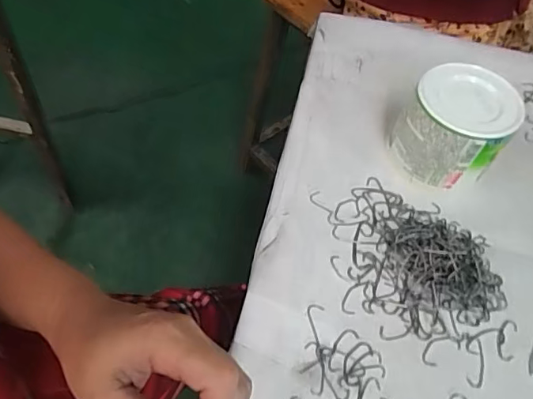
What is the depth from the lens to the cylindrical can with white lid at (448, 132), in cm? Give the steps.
Edge pixels: (496, 73), (410, 177)
Physical size across the view ≈ 13.2 cm
Size in the image = √((496 - 410)² + (177 - 73)²) = 135 px
Focal length ≈ 480 px
Depth = focal length · physical size / size in the image = 480 · 13.2 / 135 = 46.9 cm
